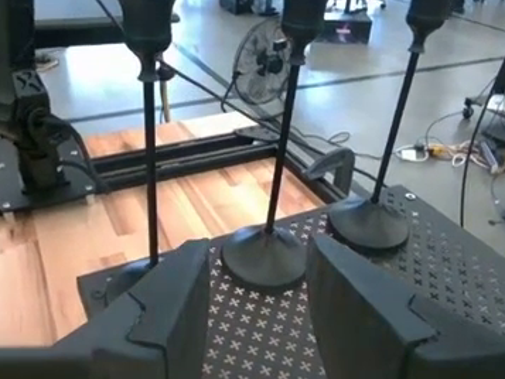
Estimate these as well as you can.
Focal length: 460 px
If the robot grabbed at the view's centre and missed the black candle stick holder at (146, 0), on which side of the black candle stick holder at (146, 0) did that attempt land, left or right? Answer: right
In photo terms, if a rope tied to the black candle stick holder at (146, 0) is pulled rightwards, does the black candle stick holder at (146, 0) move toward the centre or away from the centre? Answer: toward the centre
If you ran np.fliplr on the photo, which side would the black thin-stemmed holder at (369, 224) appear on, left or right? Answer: left
